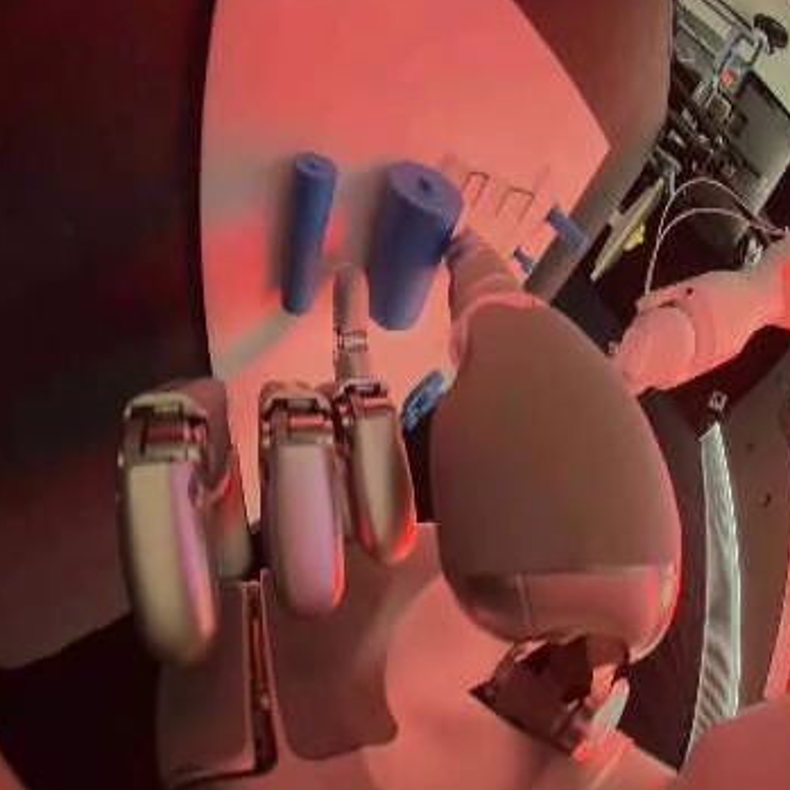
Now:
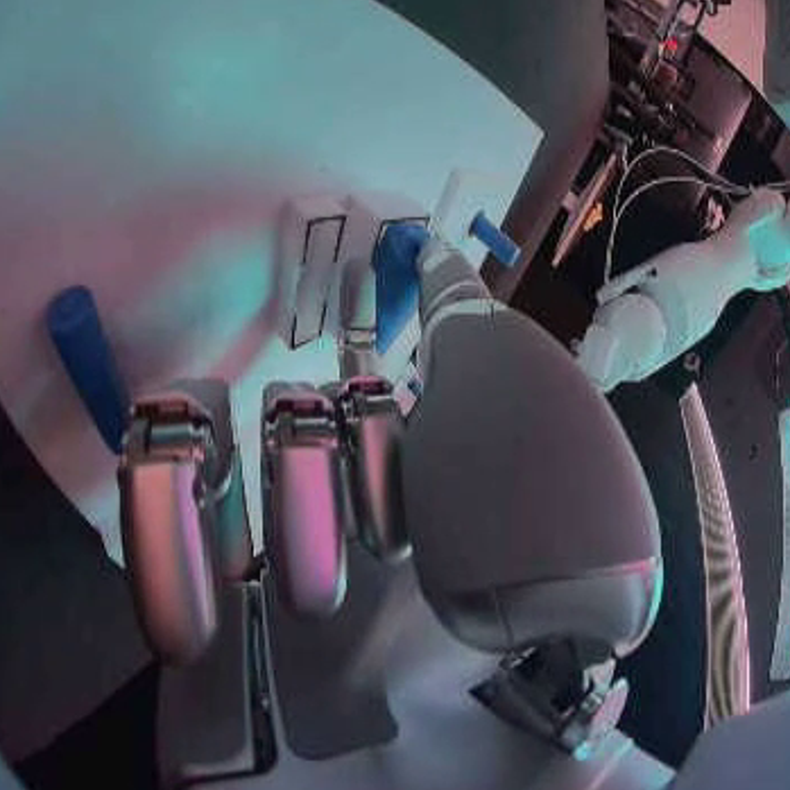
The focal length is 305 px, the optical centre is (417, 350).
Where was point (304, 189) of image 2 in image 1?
[463, 138]
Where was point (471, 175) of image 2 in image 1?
[557, 165]
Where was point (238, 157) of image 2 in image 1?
[436, 96]
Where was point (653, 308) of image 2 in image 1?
[687, 323]
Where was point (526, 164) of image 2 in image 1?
[593, 167]
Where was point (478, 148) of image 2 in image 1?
[566, 144]
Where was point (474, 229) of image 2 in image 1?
[551, 213]
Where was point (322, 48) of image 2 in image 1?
[499, 40]
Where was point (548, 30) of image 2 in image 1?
[627, 56]
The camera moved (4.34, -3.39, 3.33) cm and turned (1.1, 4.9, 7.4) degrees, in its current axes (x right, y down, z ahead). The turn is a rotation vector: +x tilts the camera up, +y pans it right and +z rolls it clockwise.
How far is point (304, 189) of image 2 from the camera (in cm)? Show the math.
Match in image 1: (463, 138)
Lens distortion: too large to triangulate
Depth by eye ≈ 10.6 cm
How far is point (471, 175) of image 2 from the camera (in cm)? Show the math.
Match in image 1: (557, 165)
Lens distortion: too large to triangulate
Depth by eye ≈ 20.5 cm
